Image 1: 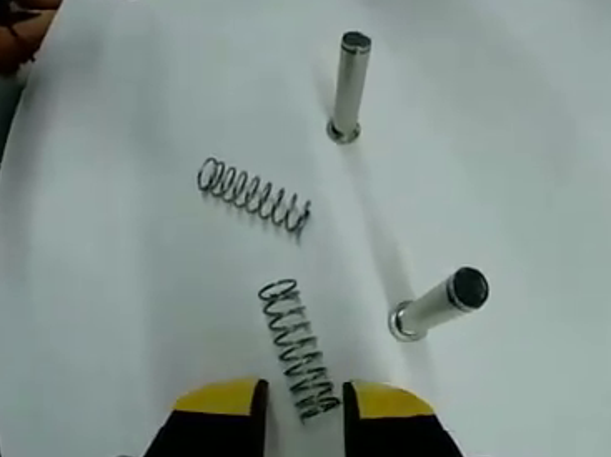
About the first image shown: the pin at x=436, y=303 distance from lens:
9.4 centimetres
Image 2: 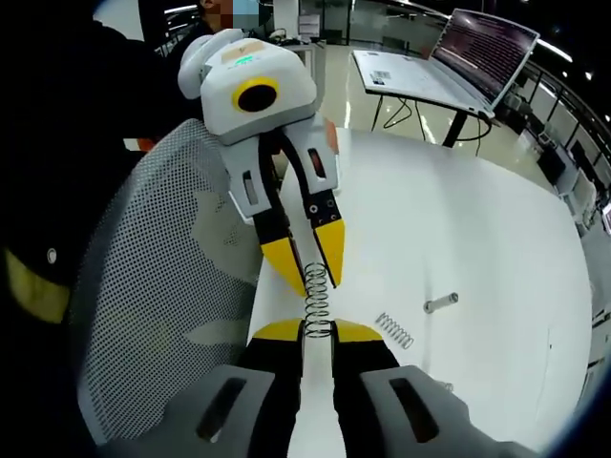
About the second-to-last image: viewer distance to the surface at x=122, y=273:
14.3 centimetres
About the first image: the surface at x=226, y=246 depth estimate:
14.9 centimetres
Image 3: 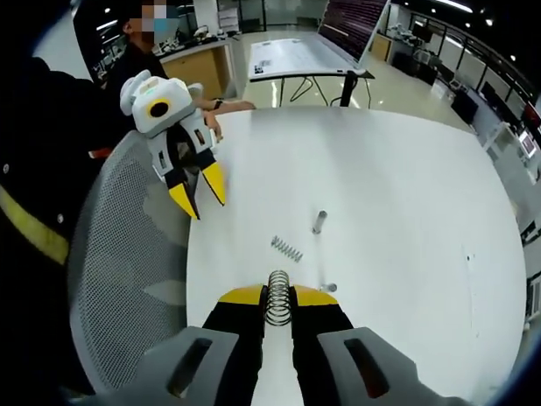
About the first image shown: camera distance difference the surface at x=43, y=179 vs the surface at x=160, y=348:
3.3 centimetres
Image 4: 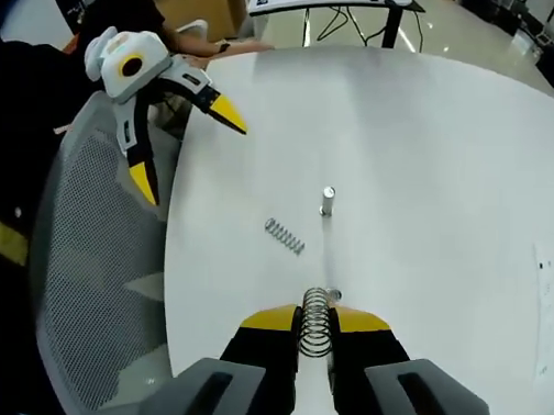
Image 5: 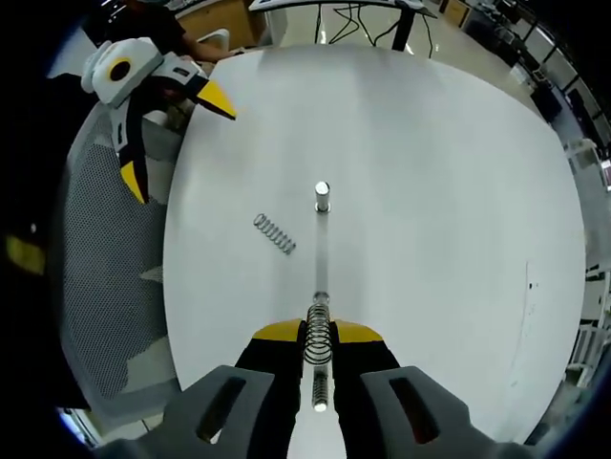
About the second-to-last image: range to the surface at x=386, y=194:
27.1 centimetres
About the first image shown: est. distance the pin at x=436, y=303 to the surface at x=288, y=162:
10.1 centimetres
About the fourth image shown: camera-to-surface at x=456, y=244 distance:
23.2 centimetres
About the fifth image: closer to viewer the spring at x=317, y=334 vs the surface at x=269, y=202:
the spring at x=317, y=334
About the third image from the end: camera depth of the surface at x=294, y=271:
26.4 centimetres
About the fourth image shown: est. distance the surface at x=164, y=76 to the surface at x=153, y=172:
10.8 centimetres
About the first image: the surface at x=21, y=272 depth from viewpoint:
14.0 centimetres
